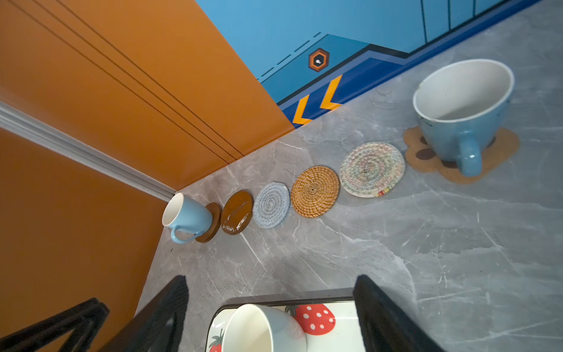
distance from camera to the point at column 479, row 85? Round it.
Roughly 24cm from the viewpoint.
What is the Euclidean distance between the point at column 84, row 160 and the point at column 231, row 49? Round it.
Looks like 62cm.
Compute the depth of the point at column 176, row 202 in camera coordinates. Round it.
The depth is 52cm.
Taking depth into account, what's the distance between the point at column 187, row 20 and the point at column 479, row 85? Round it.
They're about 46cm apart.
Next: the point at column 84, row 160 or the point at column 268, row 56, which is closer to the camera?
The closer one is the point at column 268, row 56.
What's the range from the camera to the point at column 231, row 49? Round it.
Roughly 41cm.
the depth at the point at column 187, row 20? Round it.
Looks like 37cm.
